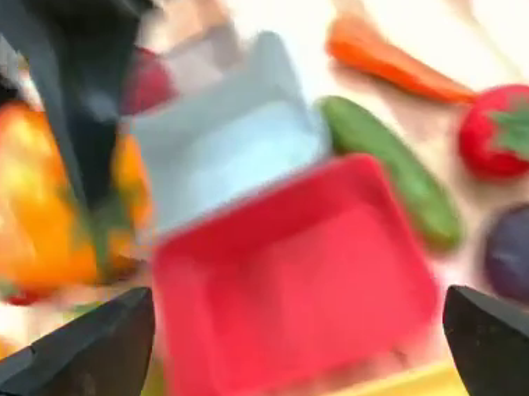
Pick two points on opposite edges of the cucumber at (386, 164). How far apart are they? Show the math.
True size ≈ 15.9 cm
Edges: (323, 98), (461, 242)
Size in pixels = √((461 − 323)² + (242 − 98)²) = 199 px
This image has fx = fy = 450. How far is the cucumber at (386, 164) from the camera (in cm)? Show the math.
Distance = focal length × true size ÷ size in pixels = 450 × 15.9 ÷ 199 = 36.0 cm
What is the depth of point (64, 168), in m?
0.17
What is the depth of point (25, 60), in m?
0.17
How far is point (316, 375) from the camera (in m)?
0.33
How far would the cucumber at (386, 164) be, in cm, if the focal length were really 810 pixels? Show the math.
Distance = focal length × true size ÷ size in pixels = 810 × 15.9 ÷ 199 = 64.7 cm
